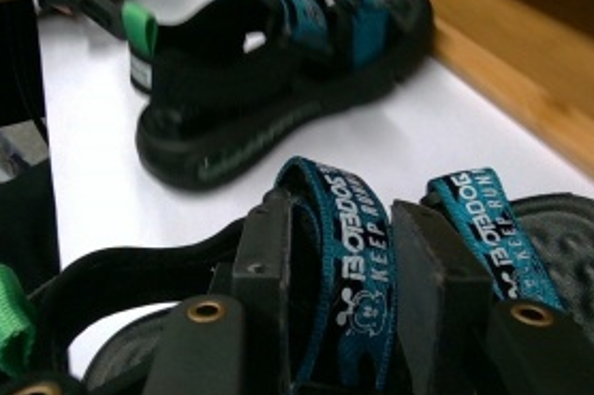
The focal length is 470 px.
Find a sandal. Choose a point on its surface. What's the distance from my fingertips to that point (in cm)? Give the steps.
Where the fingertips would meet: pixel (330, 229), depth ~ 11.2 cm
Sandal: pixel (342, 26), depth ~ 25.0 cm
Ahead = object depth - fingertip depth = 25.0 - 11.2 = 13.8 cm
Right of the fingertips ~ 1.7 cm
Down from the fingertips ~ -10.1 cm
Distance = sqrt(ahead**2 + right**2 + down**2) = sqrt(13.8**2 + 1.7**2 + (-10.1)**2) = 17.2 cm
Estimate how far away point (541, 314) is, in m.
0.068
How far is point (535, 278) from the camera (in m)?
0.107
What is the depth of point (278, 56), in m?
0.227
